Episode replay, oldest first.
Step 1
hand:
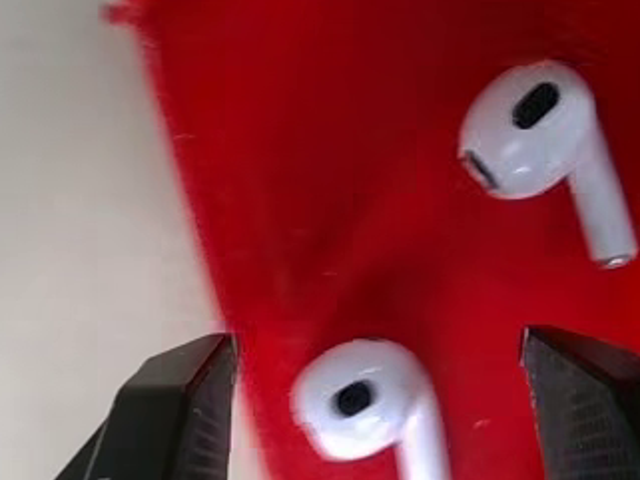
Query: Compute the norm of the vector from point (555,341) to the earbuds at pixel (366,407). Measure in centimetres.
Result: about 2.8 centimeters
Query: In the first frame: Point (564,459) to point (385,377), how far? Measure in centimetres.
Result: about 2.8 centimeters
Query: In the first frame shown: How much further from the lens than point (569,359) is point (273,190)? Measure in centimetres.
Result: about 2.4 centimeters
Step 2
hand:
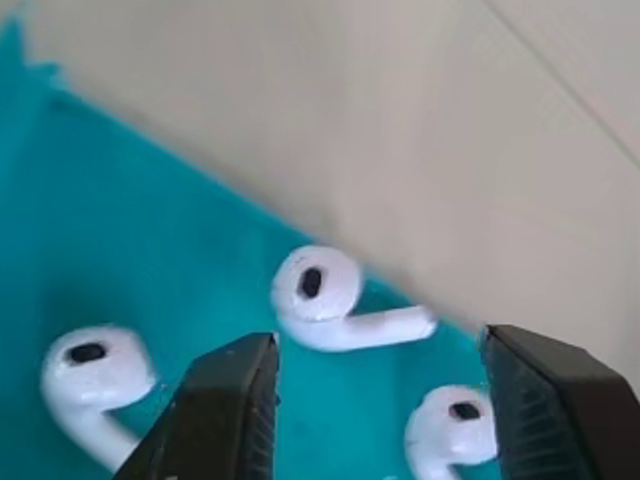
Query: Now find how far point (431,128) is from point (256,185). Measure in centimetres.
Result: about 4.0 centimeters
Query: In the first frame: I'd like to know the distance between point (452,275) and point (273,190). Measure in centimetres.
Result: about 3.1 centimeters
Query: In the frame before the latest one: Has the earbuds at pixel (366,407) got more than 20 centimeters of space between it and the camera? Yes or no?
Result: no
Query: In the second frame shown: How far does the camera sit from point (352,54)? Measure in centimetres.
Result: about 16.3 centimeters
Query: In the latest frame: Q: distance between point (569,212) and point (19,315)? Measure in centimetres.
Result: about 11.4 centimeters
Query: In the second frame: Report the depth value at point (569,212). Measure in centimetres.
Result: about 17.1 centimeters
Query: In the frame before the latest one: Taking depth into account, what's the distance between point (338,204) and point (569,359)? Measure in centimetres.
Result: about 4.2 centimeters
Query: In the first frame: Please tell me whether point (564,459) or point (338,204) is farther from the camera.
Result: point (338,204)
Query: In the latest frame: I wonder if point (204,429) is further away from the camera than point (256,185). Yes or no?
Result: no
